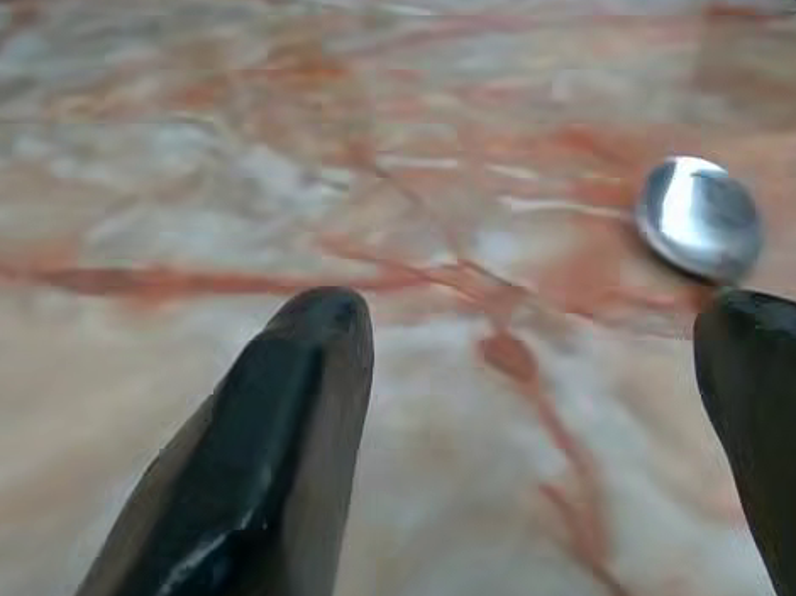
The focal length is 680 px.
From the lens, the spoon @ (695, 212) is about 22.3 centimeters away.
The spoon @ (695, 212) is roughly 4.1 centimeters across.
